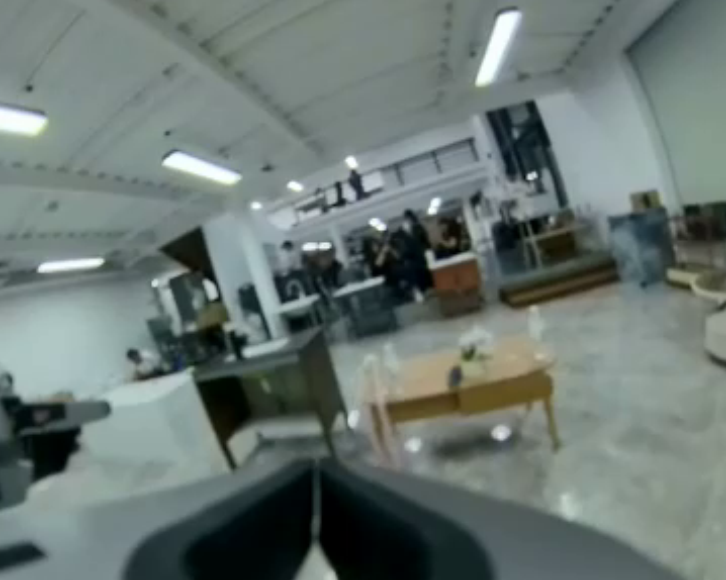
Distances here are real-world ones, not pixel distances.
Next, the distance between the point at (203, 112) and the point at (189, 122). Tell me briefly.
Close to 0.6 ft.

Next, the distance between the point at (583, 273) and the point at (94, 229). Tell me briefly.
Close to 23.3 ft.

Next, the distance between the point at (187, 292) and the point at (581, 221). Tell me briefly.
Close to 23.3 ft.

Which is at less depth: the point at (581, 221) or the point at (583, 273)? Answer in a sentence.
The point at (583, 273) sits closer.

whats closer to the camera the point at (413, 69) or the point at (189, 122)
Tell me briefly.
The point at (189, 122), it seems.

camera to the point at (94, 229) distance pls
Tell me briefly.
Maybe 11.8 ft.

